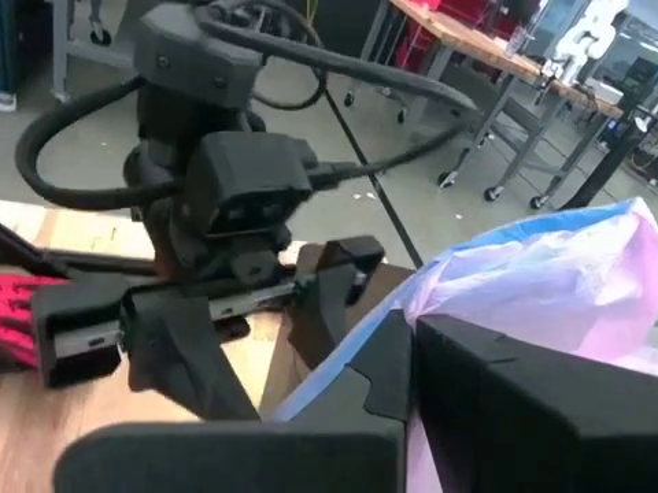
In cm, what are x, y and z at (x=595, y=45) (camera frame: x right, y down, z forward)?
(174.2, -131.2, 274.9)

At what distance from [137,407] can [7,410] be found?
0.121 meters

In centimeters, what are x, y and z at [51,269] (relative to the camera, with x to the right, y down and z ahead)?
(-33.9, 2.8, 56.9)

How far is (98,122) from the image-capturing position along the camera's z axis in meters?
2.421

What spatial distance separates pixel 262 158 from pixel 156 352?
0.326ft

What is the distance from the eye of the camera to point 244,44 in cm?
22.4

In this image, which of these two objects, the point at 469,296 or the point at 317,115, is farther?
the point at 317,115

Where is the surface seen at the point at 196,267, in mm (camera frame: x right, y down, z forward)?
(-65, 11, 227)

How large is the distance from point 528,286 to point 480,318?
0.015m

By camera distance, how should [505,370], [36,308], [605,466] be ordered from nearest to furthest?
1. [605,466]
2. [505,370]
3. [36,308]

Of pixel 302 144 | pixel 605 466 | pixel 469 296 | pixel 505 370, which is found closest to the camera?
pixel 605 466

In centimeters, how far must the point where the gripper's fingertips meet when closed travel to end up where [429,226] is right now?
278.8

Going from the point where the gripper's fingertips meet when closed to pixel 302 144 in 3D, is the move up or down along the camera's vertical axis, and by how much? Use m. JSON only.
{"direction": "up", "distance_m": 0.071}

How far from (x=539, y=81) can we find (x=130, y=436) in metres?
3.454

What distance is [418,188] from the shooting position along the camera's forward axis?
127.10 inches

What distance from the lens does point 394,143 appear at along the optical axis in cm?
360.4

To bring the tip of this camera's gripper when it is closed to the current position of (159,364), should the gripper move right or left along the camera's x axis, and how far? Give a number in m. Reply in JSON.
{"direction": "left", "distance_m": 0.094}

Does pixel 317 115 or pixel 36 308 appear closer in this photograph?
pixel 36 308

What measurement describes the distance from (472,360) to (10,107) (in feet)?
8.628

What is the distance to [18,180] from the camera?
1.831 meters

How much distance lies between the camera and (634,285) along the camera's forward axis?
0.123 m

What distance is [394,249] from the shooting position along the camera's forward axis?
8.323 feet

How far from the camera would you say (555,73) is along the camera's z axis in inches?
115.24

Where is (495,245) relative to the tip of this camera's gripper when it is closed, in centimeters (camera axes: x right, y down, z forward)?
(2.6, -1.9, 1.0)

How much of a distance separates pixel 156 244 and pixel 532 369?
22.7cm

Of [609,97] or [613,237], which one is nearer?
[613,237]

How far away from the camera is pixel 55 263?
1.887 feet
